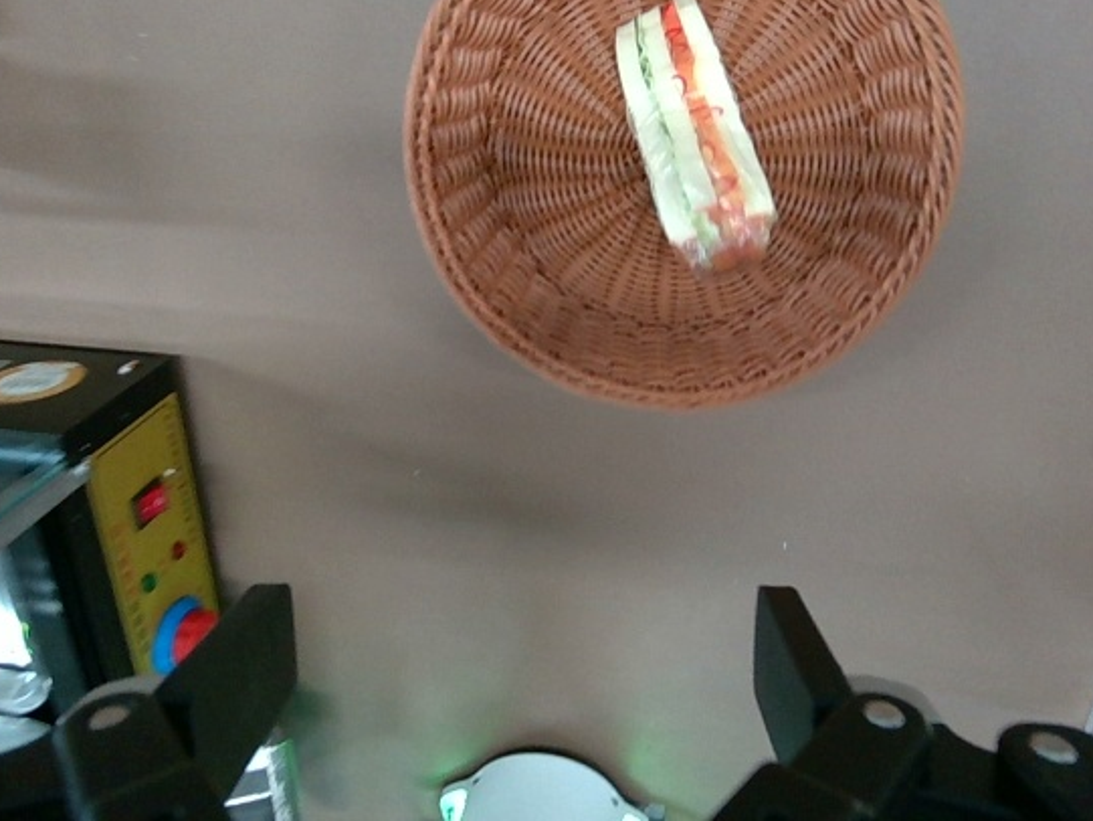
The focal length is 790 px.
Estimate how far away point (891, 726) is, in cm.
10.1
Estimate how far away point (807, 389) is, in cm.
51.8
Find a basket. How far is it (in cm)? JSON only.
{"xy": [528, 178], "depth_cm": 47.0}
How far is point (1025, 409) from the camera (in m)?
0.507
